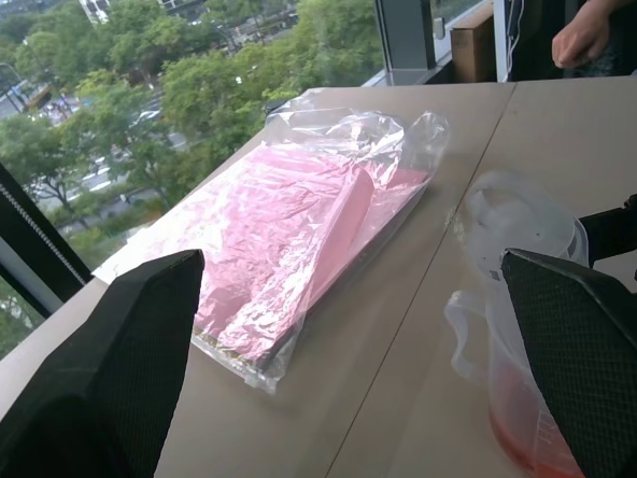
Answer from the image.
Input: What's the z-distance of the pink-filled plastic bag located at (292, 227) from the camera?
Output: The z-distance from the camera to the pink-filled plastic bag located at (292, 227) is 0.432 m.
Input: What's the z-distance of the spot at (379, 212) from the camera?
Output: The z-distance from the camera to the spot at (379, 212) is 0.429 m.
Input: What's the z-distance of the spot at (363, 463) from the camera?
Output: The z-distance from the camera to the spot at (363, 463) is 0.258 m.
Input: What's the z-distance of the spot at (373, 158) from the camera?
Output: The z-distance from the camera to the spot at (373, 158) is 0.490 m.
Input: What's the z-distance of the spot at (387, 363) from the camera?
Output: The z-distance from the camera to the spot at (387, 363) is 0.309 m.
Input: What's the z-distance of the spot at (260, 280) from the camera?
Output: The z-distance from the camera to the spot at (260, 280) is 0.395 m.
